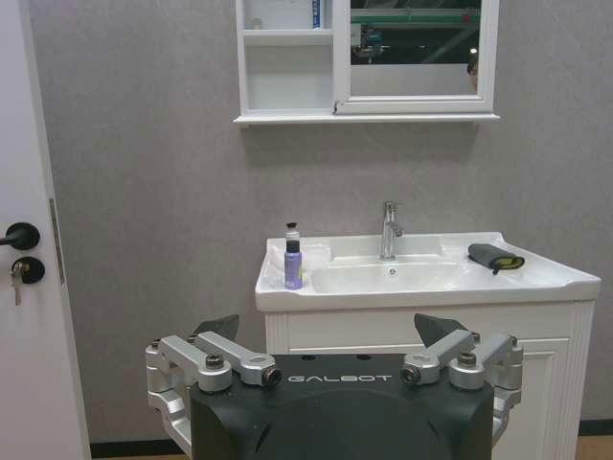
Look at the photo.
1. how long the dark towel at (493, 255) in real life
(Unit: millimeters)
150 mm
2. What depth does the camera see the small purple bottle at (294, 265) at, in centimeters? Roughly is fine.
92 cm
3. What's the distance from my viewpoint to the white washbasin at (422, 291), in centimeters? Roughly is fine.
82 cm
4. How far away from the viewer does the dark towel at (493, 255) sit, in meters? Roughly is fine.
1.08 m
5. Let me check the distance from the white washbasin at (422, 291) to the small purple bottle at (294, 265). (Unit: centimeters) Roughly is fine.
30 cm
